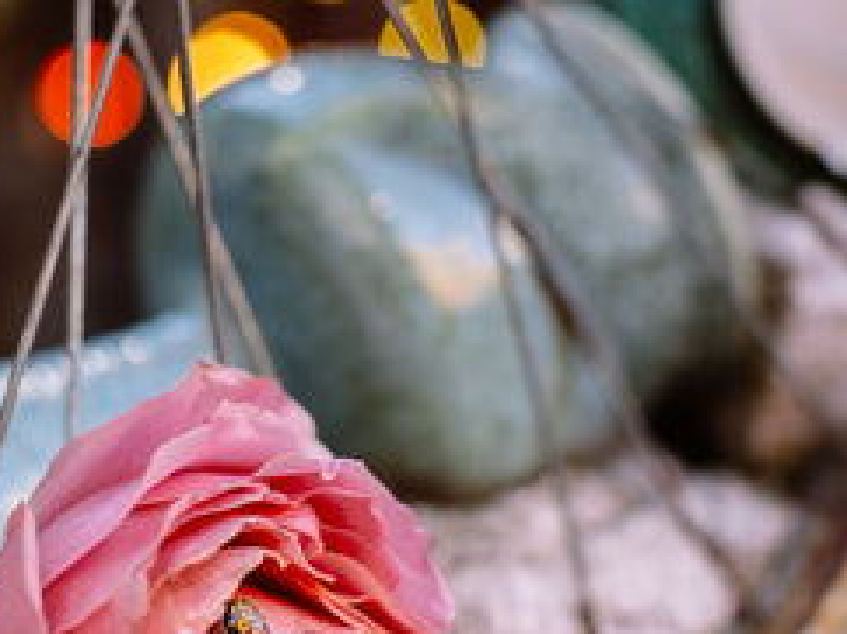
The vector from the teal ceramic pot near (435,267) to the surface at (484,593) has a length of 7 cm.
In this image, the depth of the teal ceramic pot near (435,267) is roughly 48 cm.
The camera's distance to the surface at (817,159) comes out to 61 cm.
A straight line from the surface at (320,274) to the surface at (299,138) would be 3 cm long.
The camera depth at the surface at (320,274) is 48 cm.
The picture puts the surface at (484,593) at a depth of 46 cm.
